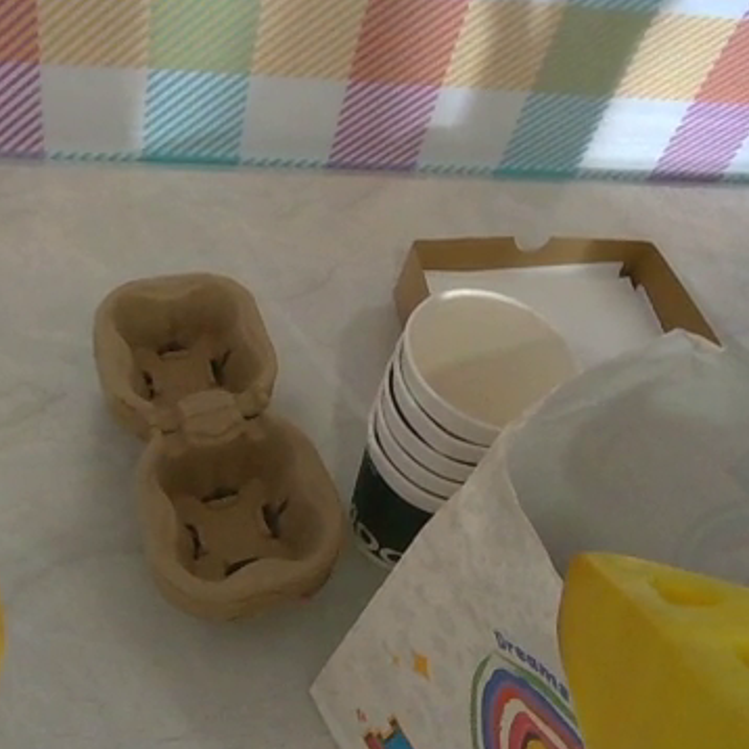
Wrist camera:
<question>Measured only along the gripper's pointing direction, how far away from the fingertips is the white bag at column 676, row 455?</question>
<answer>8 inches</answer>
<question>how far left-right is the white bag relative to the hand</question>
<answer>6 inches right</answer>
<question>Measured only along the gripper's pointing direction, how far away from the fingertips is the brown cup carrier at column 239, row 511?</question>
<answer>12 inches</answer>
<question>The brown cup carrier right of the gripper?</question>
<answer>nope</answer>
